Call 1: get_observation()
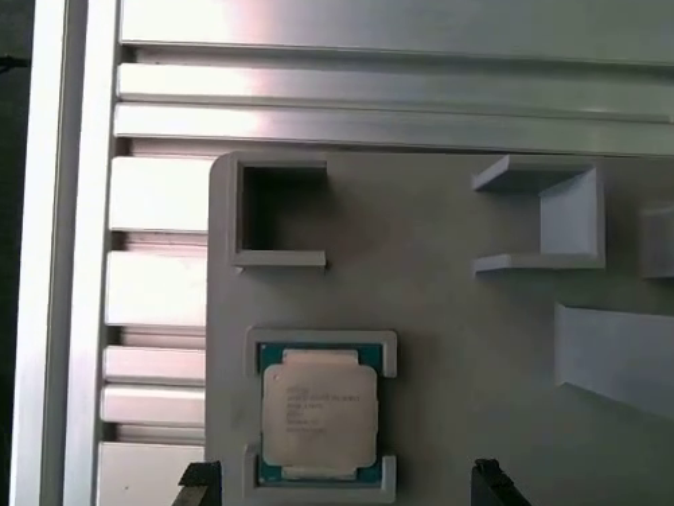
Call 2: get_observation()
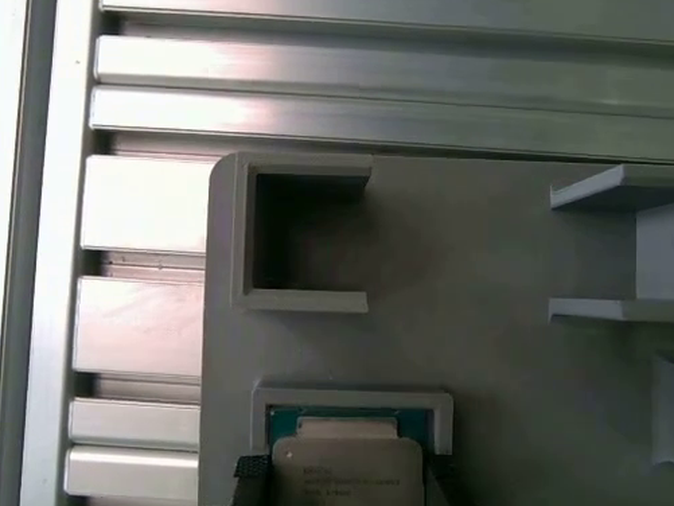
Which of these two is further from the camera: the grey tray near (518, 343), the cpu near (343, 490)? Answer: The grey tray
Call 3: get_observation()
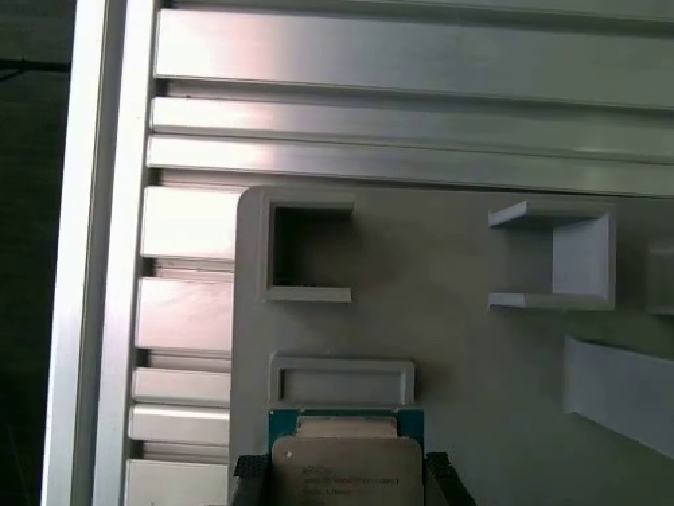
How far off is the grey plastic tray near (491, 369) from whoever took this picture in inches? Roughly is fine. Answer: 9 inches
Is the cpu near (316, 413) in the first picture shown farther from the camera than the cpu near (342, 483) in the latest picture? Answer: Yes
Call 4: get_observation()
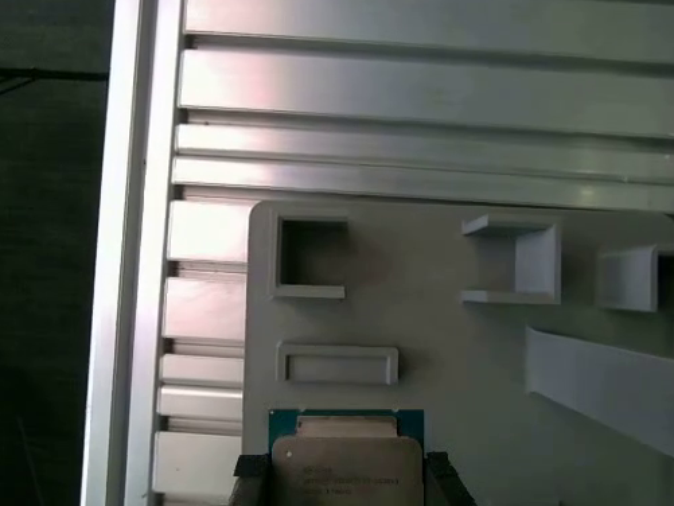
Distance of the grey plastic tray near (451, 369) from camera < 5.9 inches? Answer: No
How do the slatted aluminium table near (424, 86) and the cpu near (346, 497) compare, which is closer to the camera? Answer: The cpu
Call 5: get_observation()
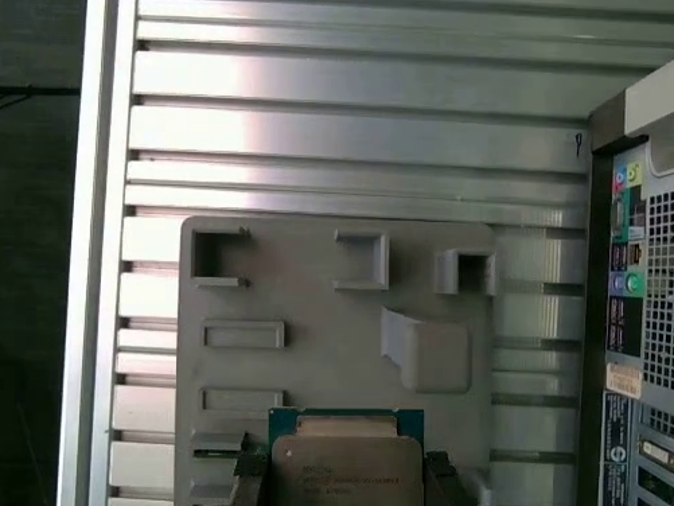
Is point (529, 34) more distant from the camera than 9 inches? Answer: Yes
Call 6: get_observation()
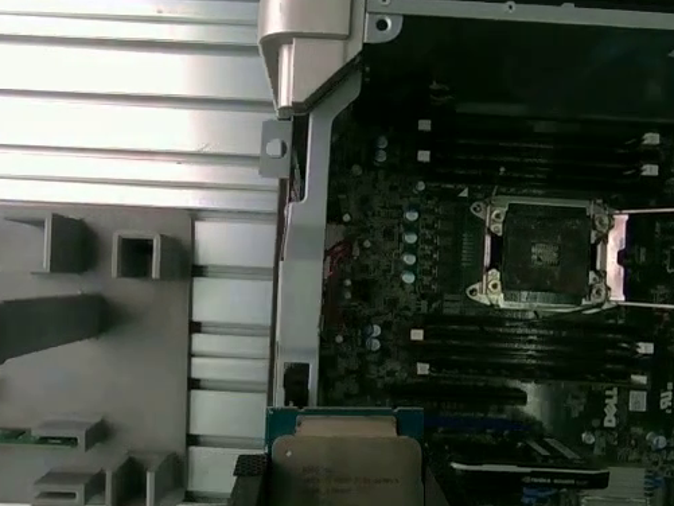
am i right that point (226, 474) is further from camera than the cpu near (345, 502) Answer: Yes
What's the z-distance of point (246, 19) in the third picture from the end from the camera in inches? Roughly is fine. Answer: 11 inches
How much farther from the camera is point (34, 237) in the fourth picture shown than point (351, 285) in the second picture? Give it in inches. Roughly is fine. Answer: 37 inches
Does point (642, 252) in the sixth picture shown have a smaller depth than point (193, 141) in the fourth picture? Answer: No
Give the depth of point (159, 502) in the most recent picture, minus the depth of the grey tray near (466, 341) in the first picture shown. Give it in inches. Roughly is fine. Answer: 5 inches
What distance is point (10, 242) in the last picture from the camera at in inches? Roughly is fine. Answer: 14 inches
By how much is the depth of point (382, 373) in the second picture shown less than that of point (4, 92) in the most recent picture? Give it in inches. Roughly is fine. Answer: 8 inches
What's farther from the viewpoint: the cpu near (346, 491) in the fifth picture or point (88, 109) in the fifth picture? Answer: Point (88, 109) in the fifth picture
